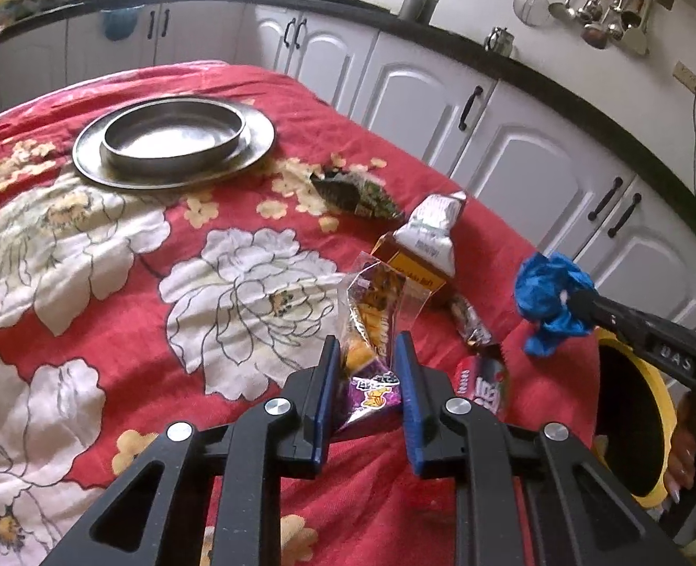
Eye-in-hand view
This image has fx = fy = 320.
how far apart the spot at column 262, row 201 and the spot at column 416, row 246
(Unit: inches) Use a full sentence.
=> The estimated distance from the spot at column 416, row 246 to the spot at column 262, row 201 is 4.6 inches.
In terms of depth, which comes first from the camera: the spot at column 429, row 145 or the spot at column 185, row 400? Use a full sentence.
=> In this photo, of the spot at column 429, row 145 and the spot at column 185, row 400, the one closer to the camera is the spot at column 185, row 400.
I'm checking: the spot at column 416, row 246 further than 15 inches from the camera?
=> no
